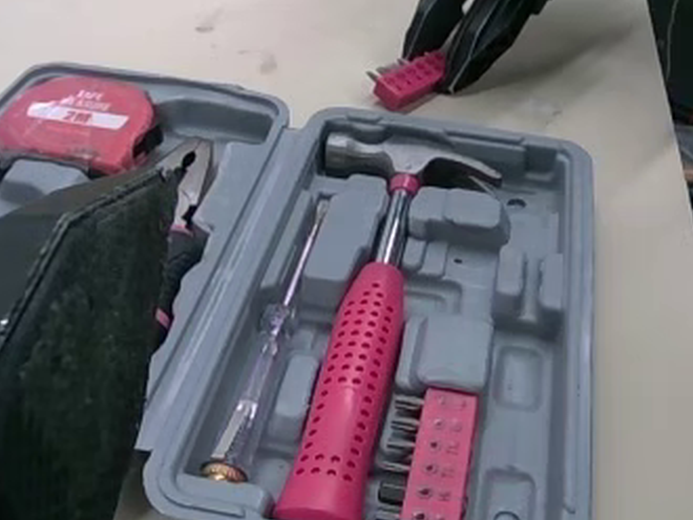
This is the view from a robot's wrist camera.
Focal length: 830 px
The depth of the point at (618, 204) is 36.5 centimetres.
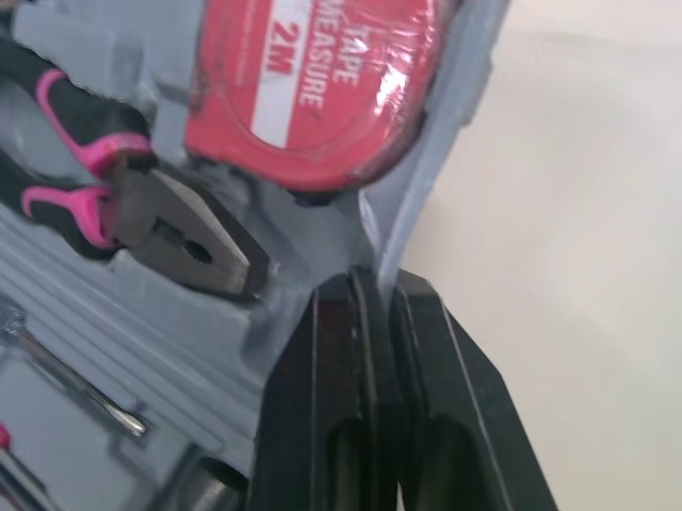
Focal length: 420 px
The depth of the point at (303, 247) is 11.0 centimetres.
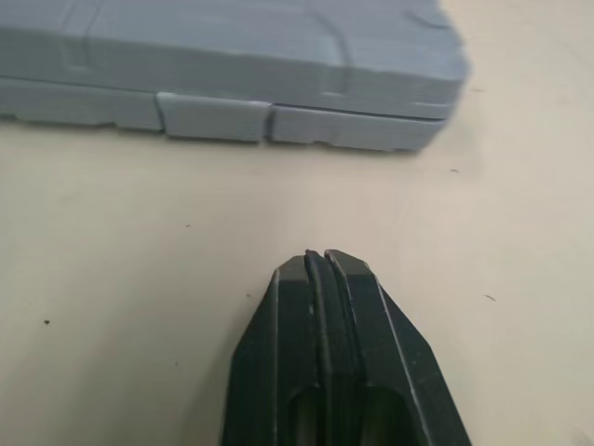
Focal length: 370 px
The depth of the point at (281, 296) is 7.0 centimetres.
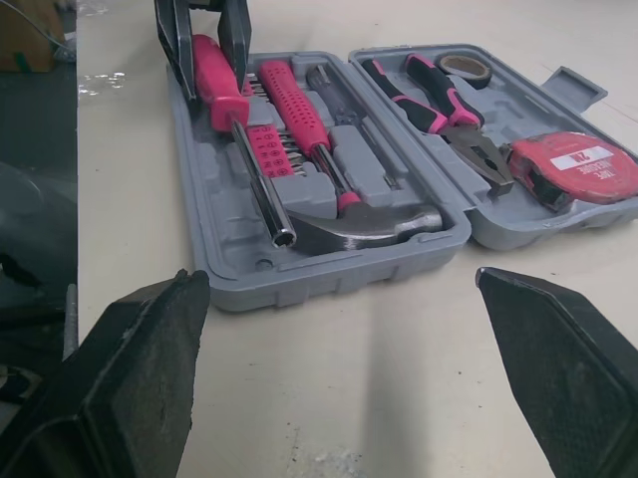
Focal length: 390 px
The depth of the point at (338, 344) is 15.4 centimetres.
